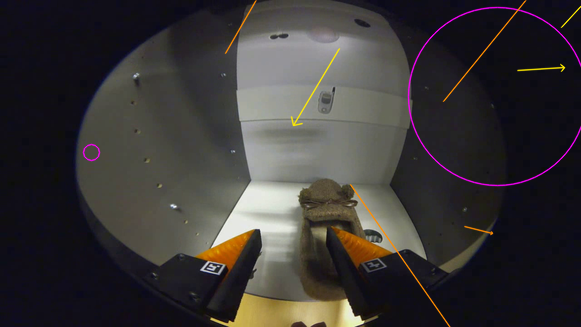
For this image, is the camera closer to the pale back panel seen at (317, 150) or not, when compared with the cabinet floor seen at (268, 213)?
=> No
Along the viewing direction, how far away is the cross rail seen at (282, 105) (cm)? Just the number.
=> 25.7
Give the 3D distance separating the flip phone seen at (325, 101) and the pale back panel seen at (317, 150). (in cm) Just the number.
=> 11.3
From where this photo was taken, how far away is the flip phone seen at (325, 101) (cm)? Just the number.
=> 24.5
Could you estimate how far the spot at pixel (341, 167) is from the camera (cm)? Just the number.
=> 31.4
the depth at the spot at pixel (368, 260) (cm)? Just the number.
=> 6.6
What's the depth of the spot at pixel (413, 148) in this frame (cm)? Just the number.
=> 23.0
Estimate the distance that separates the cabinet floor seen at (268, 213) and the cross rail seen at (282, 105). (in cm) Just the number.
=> 23.6
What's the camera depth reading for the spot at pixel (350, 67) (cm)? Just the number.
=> 20.1
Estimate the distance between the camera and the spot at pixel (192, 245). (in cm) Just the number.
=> 13.2
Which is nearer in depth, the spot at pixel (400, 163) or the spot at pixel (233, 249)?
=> spot at pixel (233, 249)
